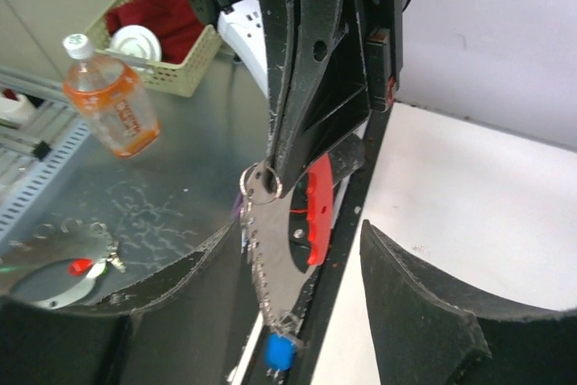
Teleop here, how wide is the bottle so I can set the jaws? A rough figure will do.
9 centimeters.

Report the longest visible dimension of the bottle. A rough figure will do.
19 centimeters.

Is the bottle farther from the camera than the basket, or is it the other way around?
The basket.

